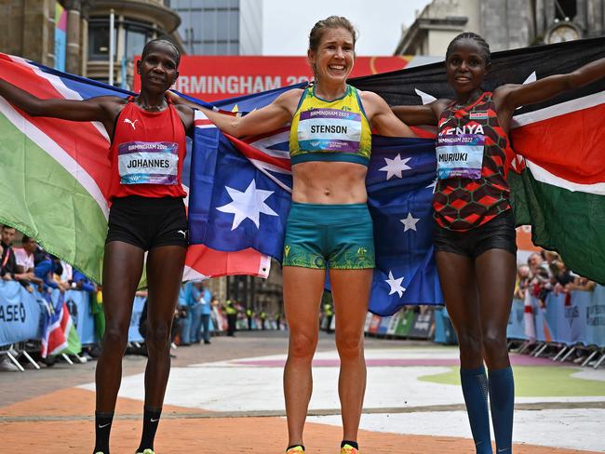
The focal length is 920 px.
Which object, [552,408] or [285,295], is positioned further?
[552,408]

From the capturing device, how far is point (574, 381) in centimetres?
1136

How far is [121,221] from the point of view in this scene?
537 cm

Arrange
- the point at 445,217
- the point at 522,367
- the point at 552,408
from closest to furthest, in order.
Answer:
the point at 445,217
the point at 552,408
the point at 522,367

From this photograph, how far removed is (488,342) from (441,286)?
0.45m

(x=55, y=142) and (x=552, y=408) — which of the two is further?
(x=552, y=408)

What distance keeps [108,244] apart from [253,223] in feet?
3.70

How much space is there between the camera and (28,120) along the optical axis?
6.15 meters

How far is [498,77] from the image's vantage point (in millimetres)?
6242

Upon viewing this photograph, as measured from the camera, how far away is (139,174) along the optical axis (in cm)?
540

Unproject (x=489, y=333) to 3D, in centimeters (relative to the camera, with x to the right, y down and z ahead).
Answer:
(100, 57, 492)

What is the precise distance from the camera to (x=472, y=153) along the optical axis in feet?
17.1

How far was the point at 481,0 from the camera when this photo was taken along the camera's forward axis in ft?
191

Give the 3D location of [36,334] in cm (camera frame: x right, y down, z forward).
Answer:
(-403, 163, 1395)

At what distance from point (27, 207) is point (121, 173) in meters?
1.00

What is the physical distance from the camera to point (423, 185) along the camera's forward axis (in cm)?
631

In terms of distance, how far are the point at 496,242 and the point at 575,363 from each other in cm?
1143

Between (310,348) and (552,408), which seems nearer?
(310,348)

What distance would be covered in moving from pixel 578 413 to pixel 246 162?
11.8 feet

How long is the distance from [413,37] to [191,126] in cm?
6166

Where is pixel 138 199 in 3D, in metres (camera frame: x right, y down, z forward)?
(-0.97, -0.16, 5.43)

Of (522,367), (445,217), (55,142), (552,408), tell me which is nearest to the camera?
(445,217)

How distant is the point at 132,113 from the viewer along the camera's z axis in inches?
218
